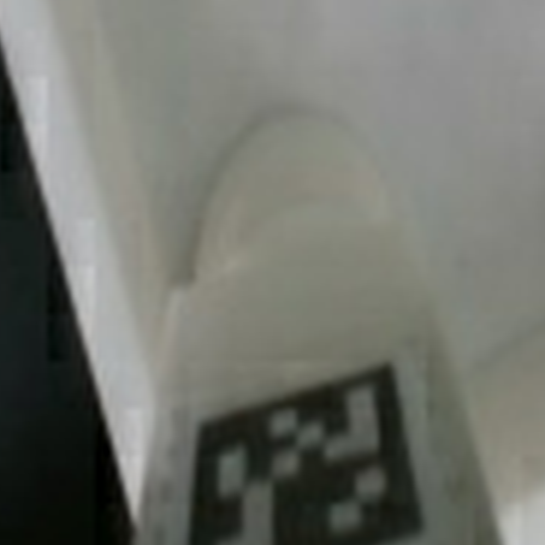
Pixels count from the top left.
Operator: Estimate the real-world distance between point [198, 139] and point [85, 222].
Robot: 0.030 m
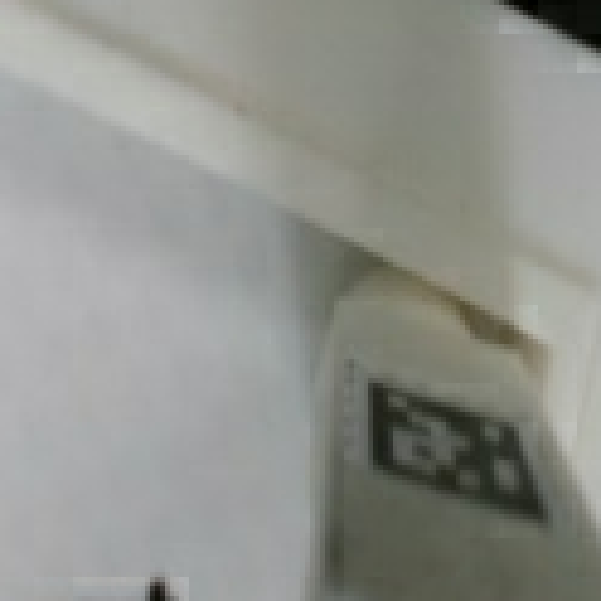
Operator: Estimate the real-world distance between point [7, 181] and point [390, 254].
Robot: 0.075 m
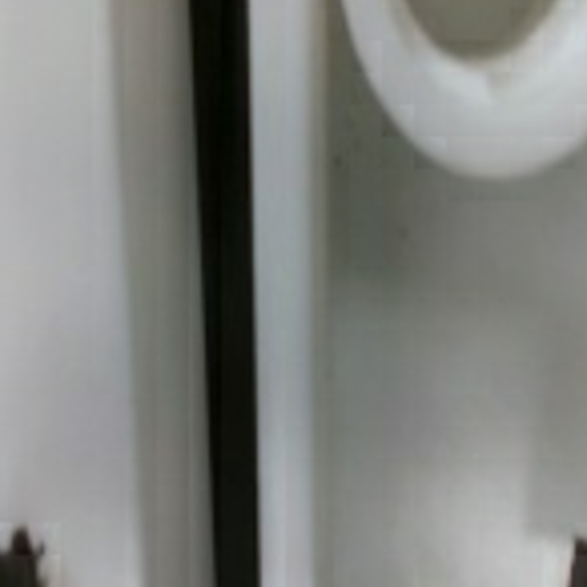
Operator: Estimate the real-world distance between point [22, 496] and point [14, 408].
Robot: 0.006 m
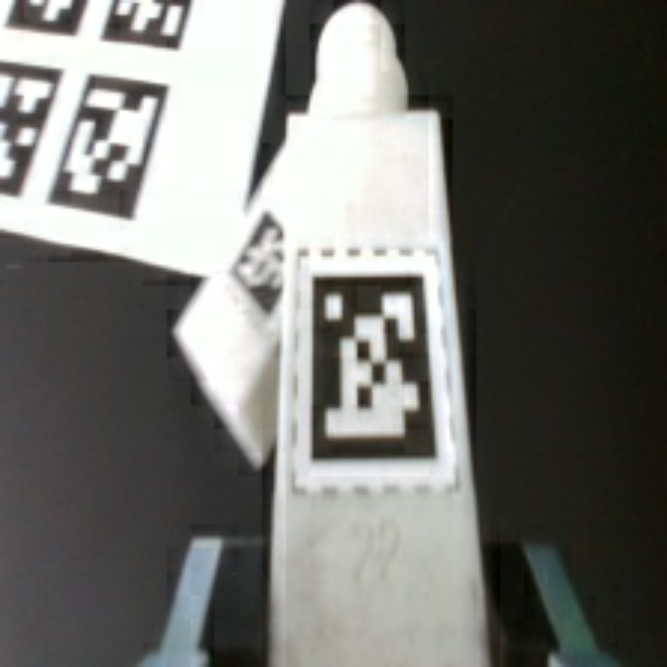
Operator: Estimate the real-world distance between point [525, 269] and point [46, 290].
Robot: 0.205 m
